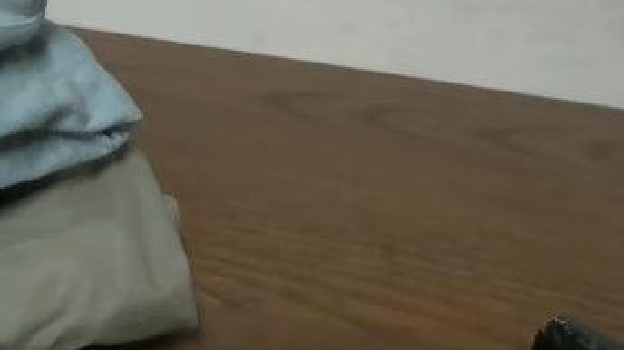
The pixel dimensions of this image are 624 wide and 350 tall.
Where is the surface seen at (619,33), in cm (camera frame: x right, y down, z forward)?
(29.0, -13.5, 57.8)

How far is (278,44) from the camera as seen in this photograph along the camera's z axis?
60.0 cm

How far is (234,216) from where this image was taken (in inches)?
15.15

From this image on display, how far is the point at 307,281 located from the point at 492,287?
11.4 centimetres

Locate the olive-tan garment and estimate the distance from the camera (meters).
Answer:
[66, 276], 0.233 meters

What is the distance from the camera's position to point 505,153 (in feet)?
1.677

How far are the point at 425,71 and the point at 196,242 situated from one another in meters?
0.343

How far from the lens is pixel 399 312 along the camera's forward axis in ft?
1.117

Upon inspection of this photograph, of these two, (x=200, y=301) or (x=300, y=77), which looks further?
(x=300, y=77)

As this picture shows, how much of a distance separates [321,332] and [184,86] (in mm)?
290

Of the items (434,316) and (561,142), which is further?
(561,142)

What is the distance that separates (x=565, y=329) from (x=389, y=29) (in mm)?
522

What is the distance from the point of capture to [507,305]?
0.362 m

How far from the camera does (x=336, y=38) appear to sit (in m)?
0.593

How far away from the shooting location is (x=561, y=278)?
38.9 centimetres

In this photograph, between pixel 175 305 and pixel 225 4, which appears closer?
pixel 175 305

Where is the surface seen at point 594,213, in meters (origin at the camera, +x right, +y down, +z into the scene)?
(0.208, 0.028, 0.459)

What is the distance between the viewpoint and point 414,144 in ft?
1.646
